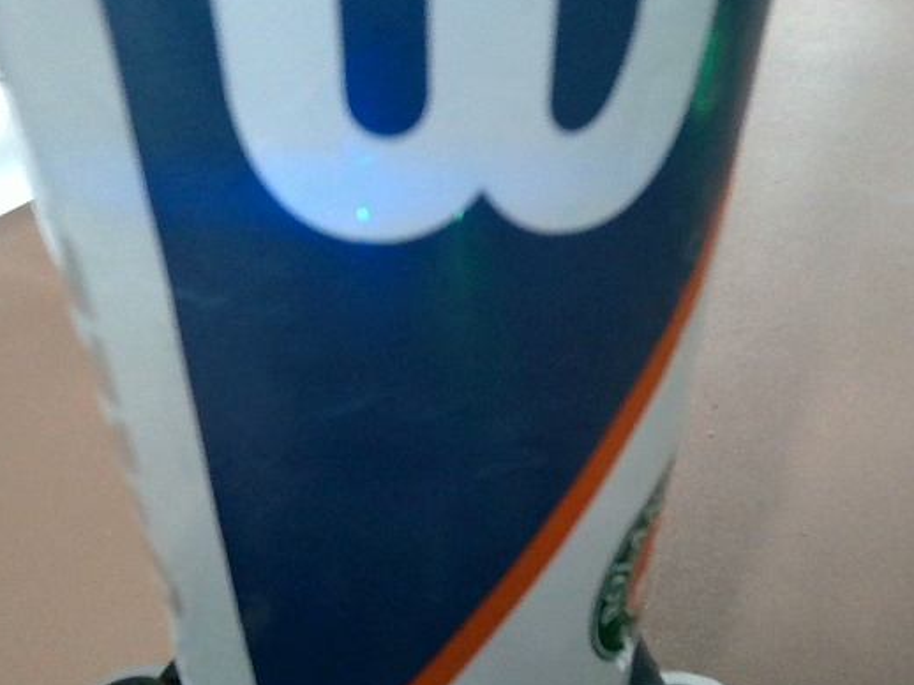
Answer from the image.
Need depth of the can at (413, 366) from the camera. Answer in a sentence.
From where the picture was taken, the can at (413, 366) is about 5.6 cm away.
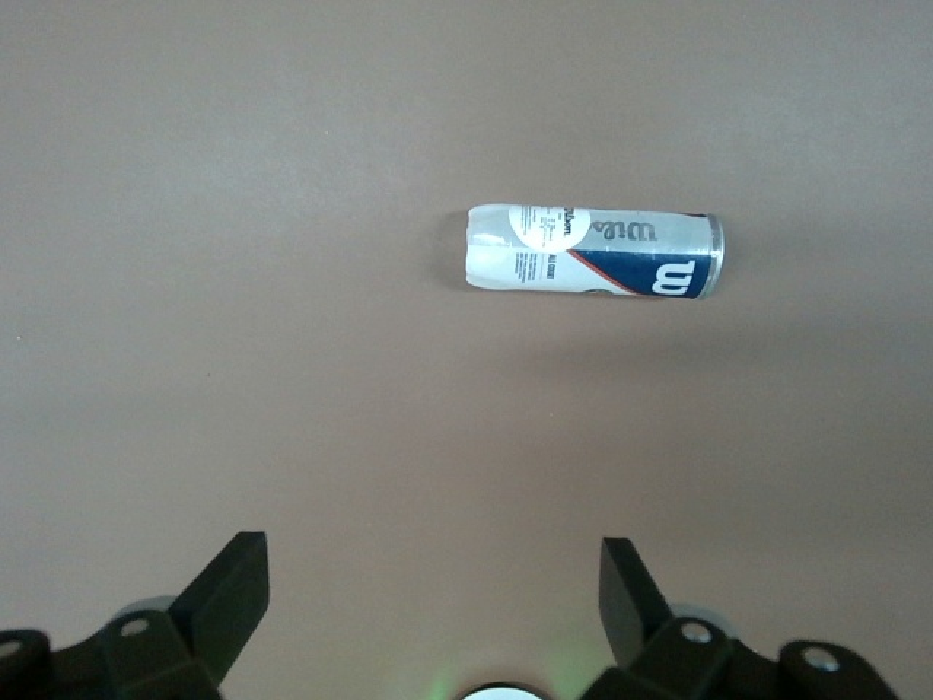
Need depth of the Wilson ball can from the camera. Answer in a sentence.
From where the picture was taken, the Wilson ball can is about 47.1 cm away.
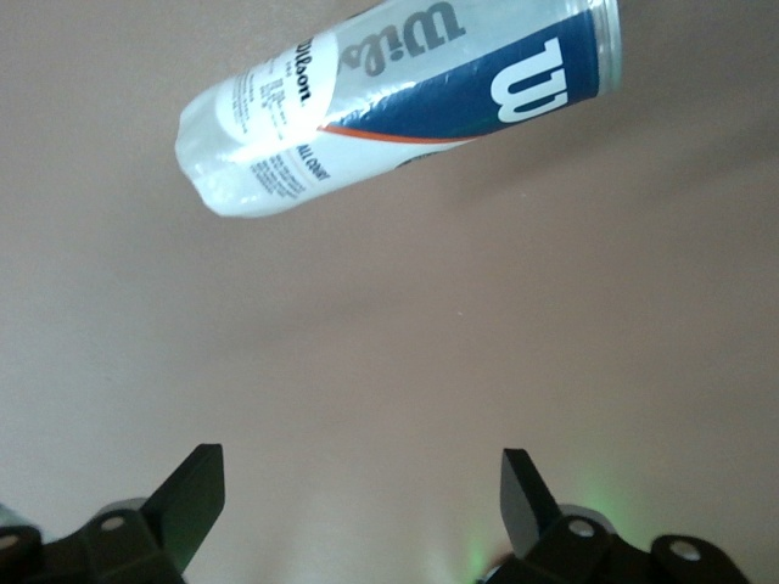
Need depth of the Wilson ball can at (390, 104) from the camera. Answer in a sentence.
From where the picture was taken, the Wilson ball can at (390, 104) is about 20.7 cm away.
